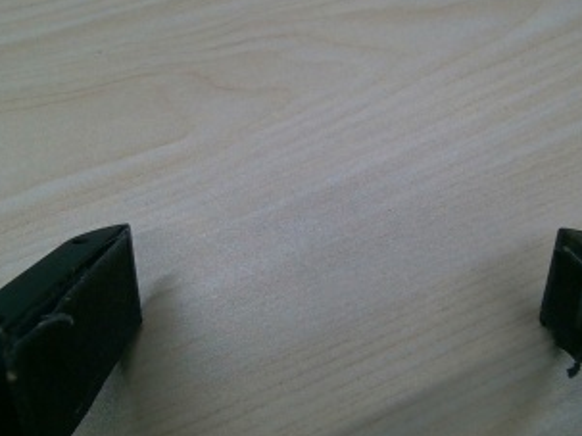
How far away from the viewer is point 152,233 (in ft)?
0.385

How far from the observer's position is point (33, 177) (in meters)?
0.127

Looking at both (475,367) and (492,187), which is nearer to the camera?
(475,367)

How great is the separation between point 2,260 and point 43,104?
0.054 m

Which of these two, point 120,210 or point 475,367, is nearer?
point 475,367

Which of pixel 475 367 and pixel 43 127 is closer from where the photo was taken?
pixel 475 367

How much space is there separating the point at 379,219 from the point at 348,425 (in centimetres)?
5.3

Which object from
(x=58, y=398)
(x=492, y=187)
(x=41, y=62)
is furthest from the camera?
(x=41, y=62)

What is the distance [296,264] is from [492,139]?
0.073m

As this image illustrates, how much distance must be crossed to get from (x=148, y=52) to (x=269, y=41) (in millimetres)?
43

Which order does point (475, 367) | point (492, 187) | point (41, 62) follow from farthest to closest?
point (41, 62), point (492, 187), point (475, 367)

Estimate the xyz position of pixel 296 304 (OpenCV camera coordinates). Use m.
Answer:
(0.002, 0.022, 0.107)

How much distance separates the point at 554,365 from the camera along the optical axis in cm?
9.9

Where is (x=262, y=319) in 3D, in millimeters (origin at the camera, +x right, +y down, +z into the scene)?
(-7, 26, 106)

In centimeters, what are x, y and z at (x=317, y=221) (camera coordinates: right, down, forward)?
(0.8, 0.1, 11.7)

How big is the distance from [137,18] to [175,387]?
0.428 ft

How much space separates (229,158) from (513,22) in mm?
113

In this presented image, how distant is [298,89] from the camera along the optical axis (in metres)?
0.138

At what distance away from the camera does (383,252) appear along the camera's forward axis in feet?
0.370

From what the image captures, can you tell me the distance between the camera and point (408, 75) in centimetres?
13.9

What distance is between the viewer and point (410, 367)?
0.326 feet

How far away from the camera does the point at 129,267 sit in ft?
0.282

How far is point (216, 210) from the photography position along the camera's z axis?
120 millimetres
